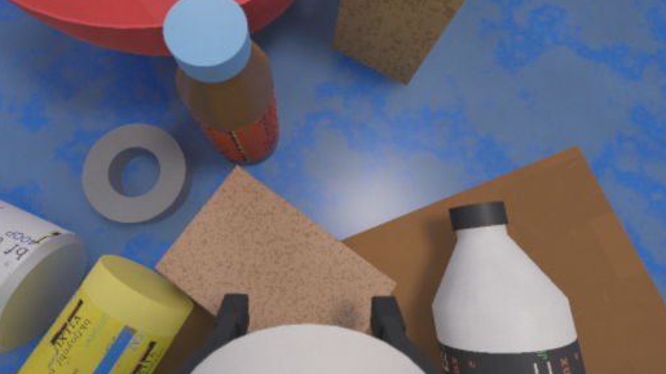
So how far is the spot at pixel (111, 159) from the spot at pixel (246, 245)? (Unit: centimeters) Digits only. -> 10.4
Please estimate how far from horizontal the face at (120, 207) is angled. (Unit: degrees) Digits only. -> 0
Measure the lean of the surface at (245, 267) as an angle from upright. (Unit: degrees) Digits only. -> 90
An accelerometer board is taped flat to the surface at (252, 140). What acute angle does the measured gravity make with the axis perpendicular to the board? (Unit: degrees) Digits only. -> 90
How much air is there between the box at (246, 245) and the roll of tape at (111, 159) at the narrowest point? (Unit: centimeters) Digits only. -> 2.2
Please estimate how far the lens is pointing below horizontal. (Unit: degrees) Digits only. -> 79
